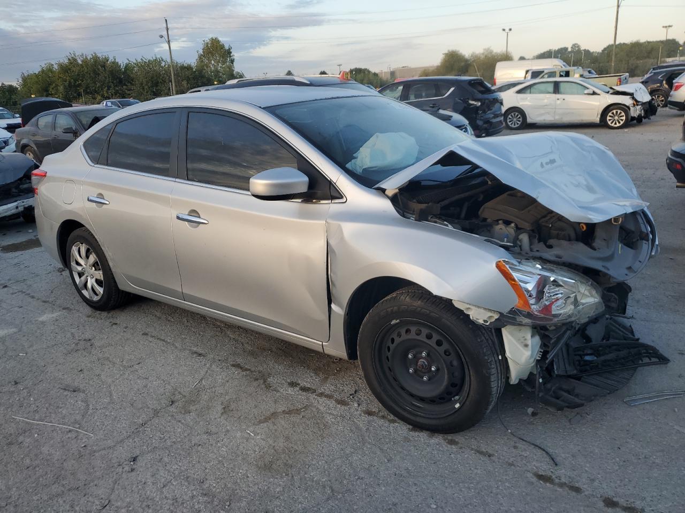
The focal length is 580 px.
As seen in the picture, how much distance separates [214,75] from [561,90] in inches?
2138

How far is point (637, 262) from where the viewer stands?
3236mm

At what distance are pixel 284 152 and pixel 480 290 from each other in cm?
145

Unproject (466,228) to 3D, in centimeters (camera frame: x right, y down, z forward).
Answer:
(66, -15, 307)

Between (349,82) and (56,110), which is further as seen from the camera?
(56,110)

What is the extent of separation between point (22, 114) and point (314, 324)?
18015mm

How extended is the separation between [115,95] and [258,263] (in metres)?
59.2

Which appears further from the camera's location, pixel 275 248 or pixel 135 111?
pixel 135 111

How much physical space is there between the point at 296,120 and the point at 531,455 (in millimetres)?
2299

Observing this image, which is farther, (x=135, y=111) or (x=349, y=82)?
(x=349, y=82)

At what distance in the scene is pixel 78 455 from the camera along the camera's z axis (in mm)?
3055

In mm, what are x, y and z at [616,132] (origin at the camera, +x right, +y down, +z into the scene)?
(7334, -3319, 15484)

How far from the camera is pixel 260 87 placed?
14.0ft

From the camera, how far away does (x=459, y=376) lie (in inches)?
113

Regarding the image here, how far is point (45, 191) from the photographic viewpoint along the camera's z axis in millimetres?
4992

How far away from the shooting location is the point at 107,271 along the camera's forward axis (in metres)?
4.67

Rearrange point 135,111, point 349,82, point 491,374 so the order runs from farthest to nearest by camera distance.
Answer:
point 349,82, point 135,111, point 491,374

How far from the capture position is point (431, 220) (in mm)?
2994

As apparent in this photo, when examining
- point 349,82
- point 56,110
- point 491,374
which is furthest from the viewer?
point 56,110

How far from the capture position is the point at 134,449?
3.07 meters

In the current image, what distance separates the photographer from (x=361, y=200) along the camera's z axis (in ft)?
10.3

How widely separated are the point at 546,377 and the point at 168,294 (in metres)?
2.63

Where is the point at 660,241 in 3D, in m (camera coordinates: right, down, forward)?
(3.26, -0.16, 5.92)
